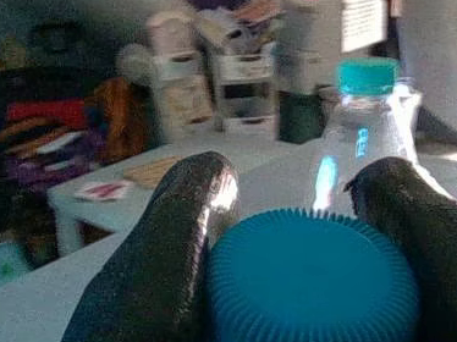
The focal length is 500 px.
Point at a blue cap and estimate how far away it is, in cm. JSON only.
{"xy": [309, 318], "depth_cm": 6.2}
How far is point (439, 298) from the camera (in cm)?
6.4
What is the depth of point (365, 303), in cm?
6.4
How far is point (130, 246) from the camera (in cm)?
7.0
